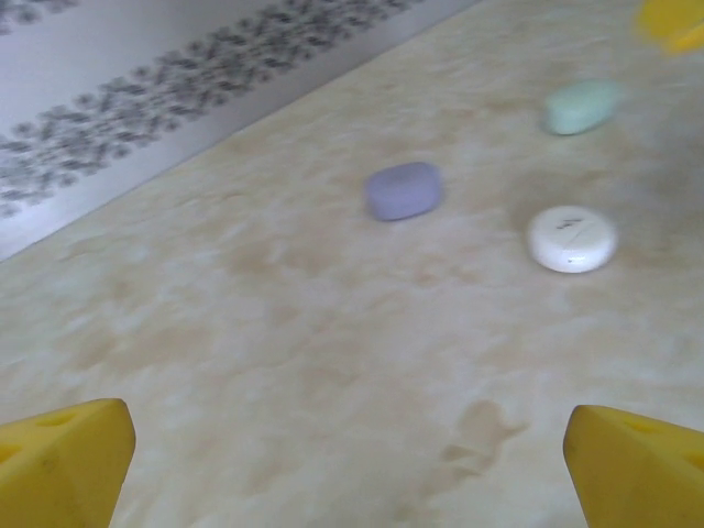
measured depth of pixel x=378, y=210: 0.33 meters
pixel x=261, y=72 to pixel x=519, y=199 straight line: 0.33 meters
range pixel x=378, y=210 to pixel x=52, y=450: 0.28 meters
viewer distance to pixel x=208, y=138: 0.49 meters
